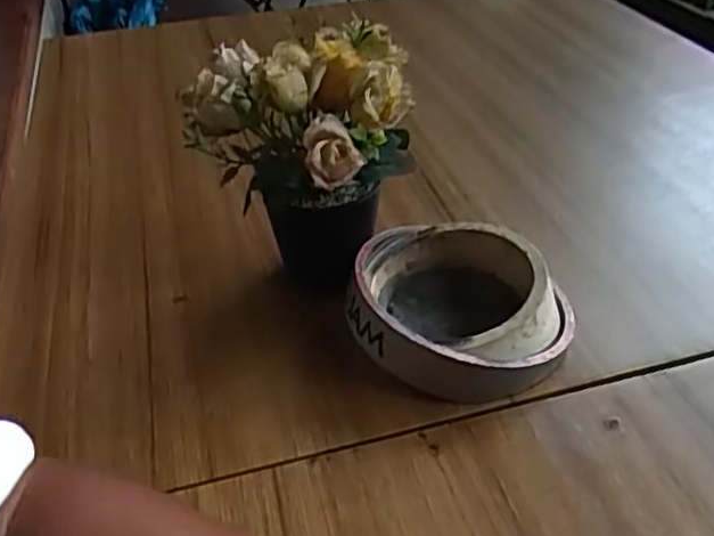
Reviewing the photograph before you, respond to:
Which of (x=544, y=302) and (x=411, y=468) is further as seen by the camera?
(x=544, y=302)

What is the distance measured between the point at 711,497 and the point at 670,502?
0.067ft

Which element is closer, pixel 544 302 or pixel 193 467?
pixel 193 467

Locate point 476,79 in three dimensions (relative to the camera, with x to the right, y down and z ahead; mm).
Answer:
(174, -274, 1055)

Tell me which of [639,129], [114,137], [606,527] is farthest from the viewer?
[114,137]

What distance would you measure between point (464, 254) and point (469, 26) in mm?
683

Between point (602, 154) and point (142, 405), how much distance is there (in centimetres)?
45.2

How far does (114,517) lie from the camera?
276 millimetres

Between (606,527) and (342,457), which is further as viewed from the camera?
(342,457)

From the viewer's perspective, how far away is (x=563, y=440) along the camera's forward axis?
38.6 centimetres

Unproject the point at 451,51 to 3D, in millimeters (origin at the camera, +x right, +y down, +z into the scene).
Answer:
(135, -309, 1038)

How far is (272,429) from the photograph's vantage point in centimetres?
40.1

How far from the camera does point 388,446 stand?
1.283 ft

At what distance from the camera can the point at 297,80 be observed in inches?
15.10

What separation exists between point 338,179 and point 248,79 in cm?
7.5

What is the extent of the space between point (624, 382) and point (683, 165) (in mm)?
283

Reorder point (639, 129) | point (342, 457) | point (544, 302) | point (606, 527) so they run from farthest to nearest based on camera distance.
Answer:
1. point (639, 129)
2. point (544, 302)
3. point (342, 457)
4. point (606, 527)

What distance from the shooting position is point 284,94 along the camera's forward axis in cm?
39.0

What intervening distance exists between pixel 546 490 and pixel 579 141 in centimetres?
42.1

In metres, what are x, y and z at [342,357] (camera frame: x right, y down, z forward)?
(-0.009, 0.055, 0.445)

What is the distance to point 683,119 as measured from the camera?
2.300ft

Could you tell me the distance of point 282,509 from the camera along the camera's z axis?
0.364 metres

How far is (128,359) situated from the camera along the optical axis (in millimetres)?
445
